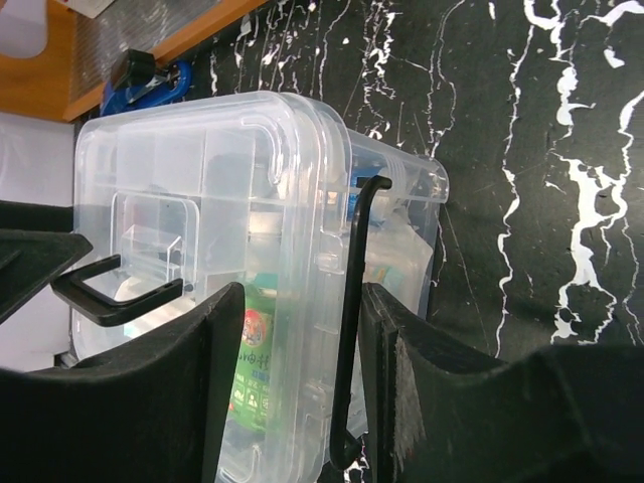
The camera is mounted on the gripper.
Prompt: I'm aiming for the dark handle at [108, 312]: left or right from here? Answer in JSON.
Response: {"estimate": "left"}

